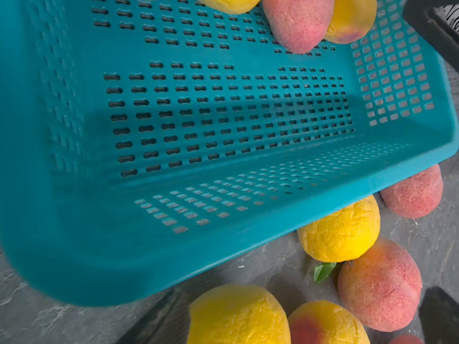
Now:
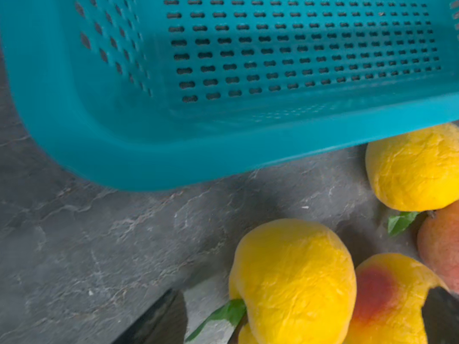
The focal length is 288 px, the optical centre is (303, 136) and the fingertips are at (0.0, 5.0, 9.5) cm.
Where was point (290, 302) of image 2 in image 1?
out of view
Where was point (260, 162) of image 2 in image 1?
[218, 259]
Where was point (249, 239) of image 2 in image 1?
[193, 313]
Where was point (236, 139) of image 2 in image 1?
[200, 241]
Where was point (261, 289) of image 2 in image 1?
out of view
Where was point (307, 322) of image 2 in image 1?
out of view
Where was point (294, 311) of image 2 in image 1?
out of view
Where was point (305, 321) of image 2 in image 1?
out of view
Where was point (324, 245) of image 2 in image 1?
[264, 310]
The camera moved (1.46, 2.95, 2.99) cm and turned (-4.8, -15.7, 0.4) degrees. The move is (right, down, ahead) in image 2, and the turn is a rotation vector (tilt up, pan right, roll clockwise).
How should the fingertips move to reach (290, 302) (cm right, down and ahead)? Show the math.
In image 1: out of view, so can't triangulate
Estimated depth ≈ 13.2 cm
Right of the camera ≈ -0.6 cm
Down from the camera ≈ 7.1 cm
From the fingertips = (right, down, depth) − fingertips = (-0.6, 7.1, 13.2) − (0.0, 5.0, 9.5) = (-0.6, 2.1, 3.7) cm
Between the fingers? no
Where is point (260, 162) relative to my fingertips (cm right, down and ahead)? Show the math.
In image 1: (218, 259)
Lens distortion: small, but non-square pixels can throw off triangulation
Estimated depth ≈ 10.1 cm
Right of the camera = (x − centre x) × depth ÷ focal length = (260 − 303) × 10.1 ÷ 288 = -1.5 cm
Down from the camera = (y − centre y) × depth ÷ focal length = (162 − 136) × 10.1 ÷ 288 = 0.9 cm
From the fingertips = (right, down, depth) − fingertips = (-1.5, 0.9, 10.1) − (0.0, 5.0, 9.5) = (-1.5, -4.1, 0.6) cm
Between the fingers? no
